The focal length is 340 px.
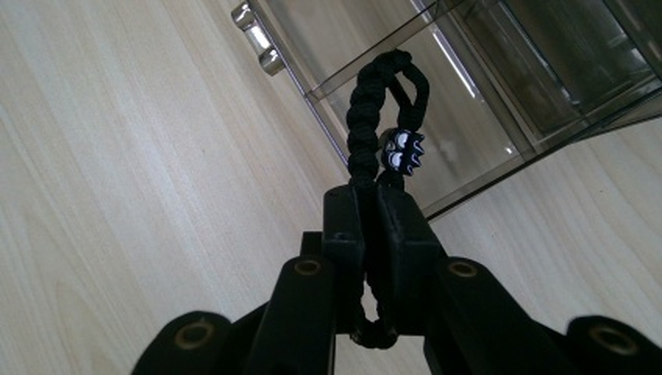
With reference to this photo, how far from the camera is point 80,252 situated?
0.181 meters

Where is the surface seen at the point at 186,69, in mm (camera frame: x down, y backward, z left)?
(-65, -186, 79)

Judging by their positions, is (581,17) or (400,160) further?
(581,17)

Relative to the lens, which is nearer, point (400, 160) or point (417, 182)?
point (400, 160)

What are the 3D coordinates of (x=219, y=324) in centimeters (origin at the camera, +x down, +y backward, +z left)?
(2.3, -5.7, 1.9)

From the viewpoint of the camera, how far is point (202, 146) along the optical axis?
183mm

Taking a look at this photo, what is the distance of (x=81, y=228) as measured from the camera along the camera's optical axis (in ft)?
0.595

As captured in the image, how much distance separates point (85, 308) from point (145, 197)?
67 mm

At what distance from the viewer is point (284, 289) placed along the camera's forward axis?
6.2cm

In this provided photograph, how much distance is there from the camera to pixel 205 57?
0.186 m

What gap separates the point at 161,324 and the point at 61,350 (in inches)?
2.16

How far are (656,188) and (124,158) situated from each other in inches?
11.23

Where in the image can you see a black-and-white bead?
(405, 149)

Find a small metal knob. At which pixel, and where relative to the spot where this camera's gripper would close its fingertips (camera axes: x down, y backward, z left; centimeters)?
[258,35], offset (-7.6, -4.1, 4.2)

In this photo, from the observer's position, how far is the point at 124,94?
0.185 meters

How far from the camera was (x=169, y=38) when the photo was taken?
0.614 feet

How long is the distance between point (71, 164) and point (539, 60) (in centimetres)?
25.9

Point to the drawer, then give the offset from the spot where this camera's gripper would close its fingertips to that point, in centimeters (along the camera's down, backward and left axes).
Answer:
(437,110), offset (-4.8, -6.9, -4.9)

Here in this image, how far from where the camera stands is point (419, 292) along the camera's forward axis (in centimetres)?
7.1

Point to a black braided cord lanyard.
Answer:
(367, 117)

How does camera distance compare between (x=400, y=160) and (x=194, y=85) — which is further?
(x=194, y=85)
